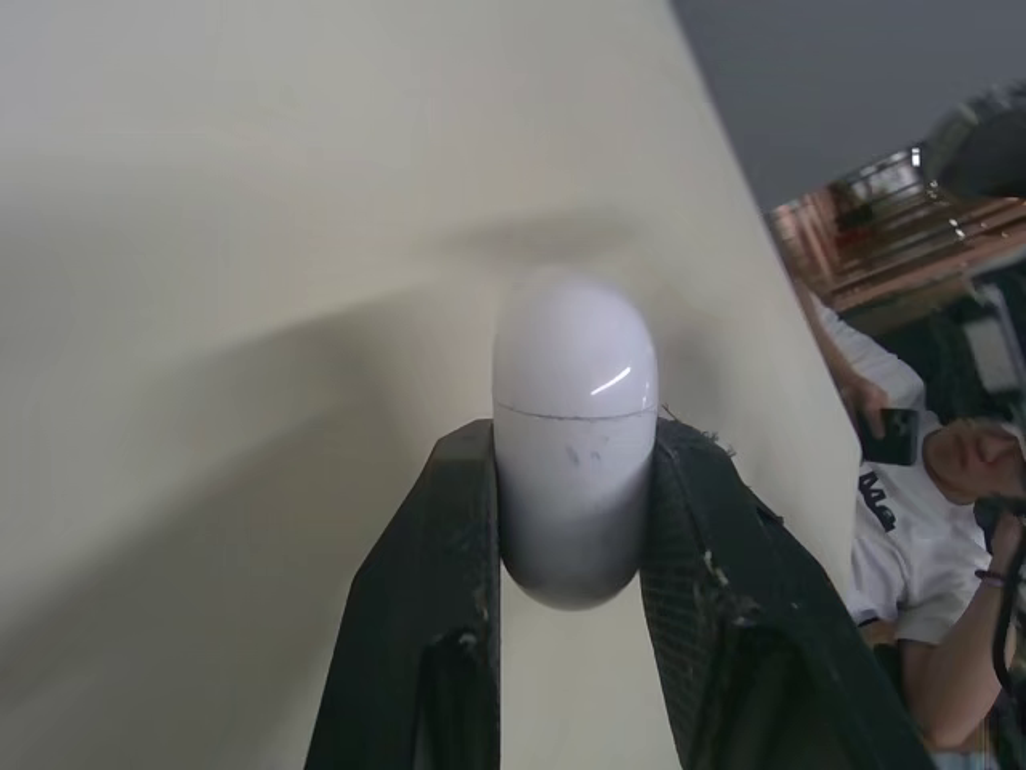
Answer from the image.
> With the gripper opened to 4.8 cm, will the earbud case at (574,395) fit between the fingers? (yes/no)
Yes
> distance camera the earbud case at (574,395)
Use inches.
Approx. 2.9 in
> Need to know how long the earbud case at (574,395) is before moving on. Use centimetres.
Approx. 4.3 cm
